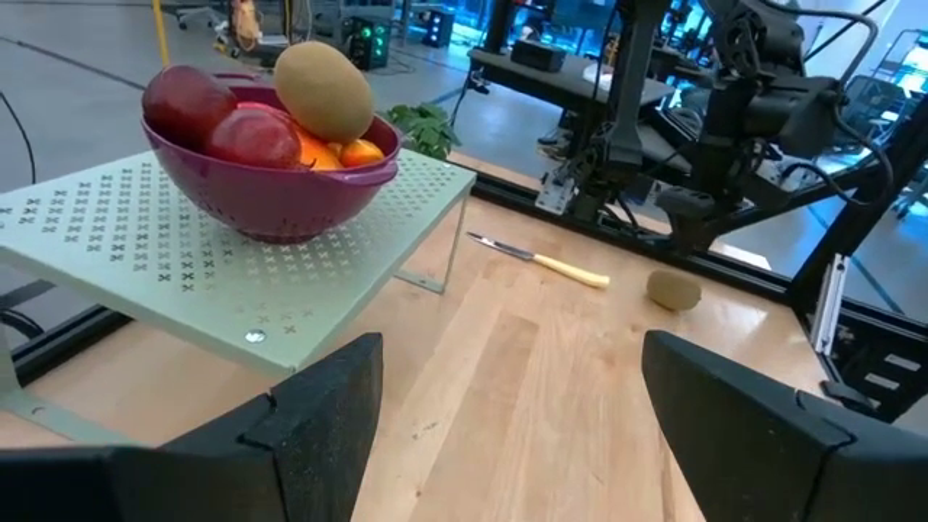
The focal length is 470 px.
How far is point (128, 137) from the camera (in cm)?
256.1
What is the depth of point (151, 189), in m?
0.33
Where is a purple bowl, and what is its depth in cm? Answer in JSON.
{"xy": [282, 205], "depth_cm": 25.4}
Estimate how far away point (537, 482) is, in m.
0.38
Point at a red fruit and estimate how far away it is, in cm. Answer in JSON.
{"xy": [253, 139], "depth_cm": 24.0}
